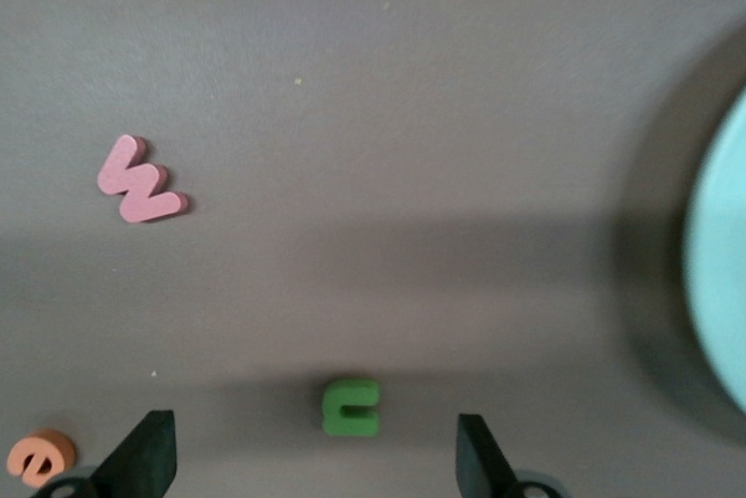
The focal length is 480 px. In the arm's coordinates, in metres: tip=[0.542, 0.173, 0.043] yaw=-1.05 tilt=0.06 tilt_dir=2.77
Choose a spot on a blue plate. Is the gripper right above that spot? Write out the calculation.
Blue plate: at (716, 211)
Going straight down, the gripper lands at: (331, 371)
Gap right in the image ≈ 0.147 m
Gap up in the image ≈ 0.070 m
Image right, in the arm's axes = (cos(yaw), sin(yaw)) = (cos(-1.05), sin(-1.05)) = (0.498, -0.867)
Image up, in the arm's axes = (-sin(yaw), cos(yaw)) = (0.867, 0.498)
Move = gap right · image right + gap up · image up = 0.147 · (0.498, -0.867) + 0.070 · (0.867, 0.498) = (0.134, -0.093) m
New position = tip + move = (0.542, 0.173) + (0.134, -0.093) = (0.676, 0.080) m
Distance to move = √(0.134² + (-0.093)²) = 0.163 m
Lined up (within 0.02 m)? 0.163 ≥ 0.02, so no
